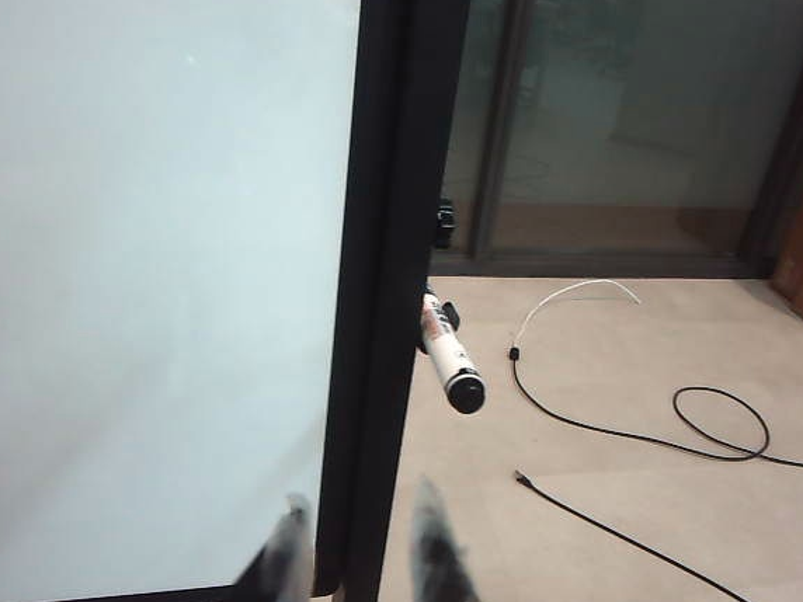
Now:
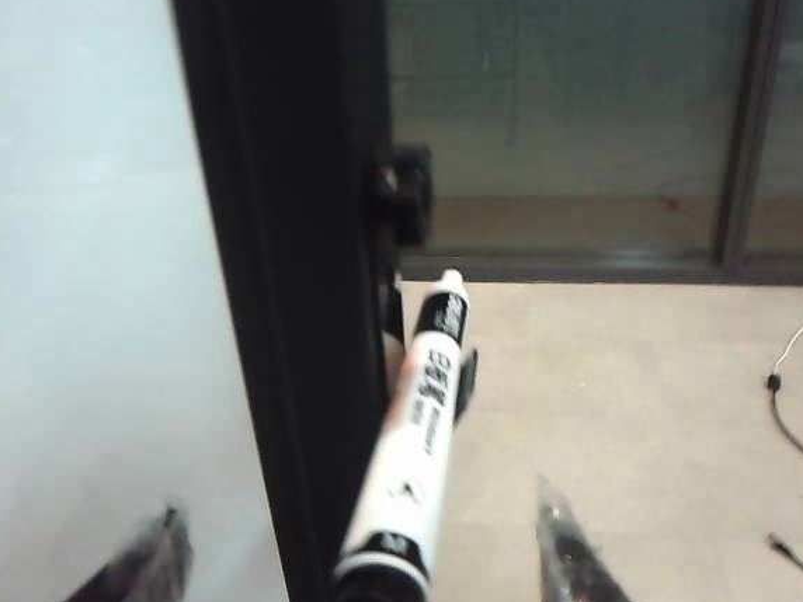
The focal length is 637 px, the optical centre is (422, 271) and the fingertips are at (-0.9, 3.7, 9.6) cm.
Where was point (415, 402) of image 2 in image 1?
[441, 324]
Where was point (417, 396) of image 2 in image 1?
[439, 321]
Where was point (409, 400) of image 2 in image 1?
[437, 323]
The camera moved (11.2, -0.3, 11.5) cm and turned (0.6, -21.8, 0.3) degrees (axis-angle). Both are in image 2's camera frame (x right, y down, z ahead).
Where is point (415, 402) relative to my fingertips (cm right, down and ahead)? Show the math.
Match in image 1: (441, 324)
Lens distortion: small
Without the rotation = (441, 324) rotated by (-0.6, 21.8, -0.3) degrees = (700, 335)
Parallax in x = 700 - 415 = 285 px
Pixels from centre = 700 - 422 = 278 px
Depth = (focal length * move right - pixels from centre * move ahead) / parallax = (637 * 11.2 - 278 * 11.5) / 285 = (7134.4 - 3197) / 285 = 3937.4 / 285 = 13.8 cm
Right of the camera = (x - centre x) * depth / focal length = (415 - 422) * 13.8 / 637 = -0.2 cm
Down from the camera = (y - centre y) * depth / focal length = (402 - 271) * 13.8 / 637 = 2.8 cm
From the fingertips = (right, down, depth) - fingertips = (-0.2, 2.8, 13.8) - (-0.9, 3.7, 9.6) = (0.7, -0.9, 4.2) cm
Between the fingers? no
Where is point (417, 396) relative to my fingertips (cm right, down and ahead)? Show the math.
Match in image 1: (439, 321)
Lens distortion: small
Without the rotation = (439, 321) rotated by (-0.6, 21.8, -0.3) degrees = (697, 332)
Parallax in x = 697 - 417 = 280 px
Pixels from centre = 697 - 422 = 275 px
Depth = (focal length * move right - pixels from centre * move ahead) / parallax = (637 * 11.2 - 275 * 11.5) / 280 = (7134.4 - 3162.5) / 280 = 3971.9 / 280 = 14.2 cm
Right of the camera = (x - centre x) * depth / focal length = (417 - 422) * 14.2 / 637 = -0.1 cm
Down from the camera = (y - centre y) * depth / focal length = (396 - 271) * 14.2 / 637 = 2.8 cm
From the fingertips = (right, down, depth) - fingertips = (-0.1, 2.8, 14.2) - (-0.9, 3.7, 9.6) = (0.8, -0.9, 4.6) cm
Between the fingers? no
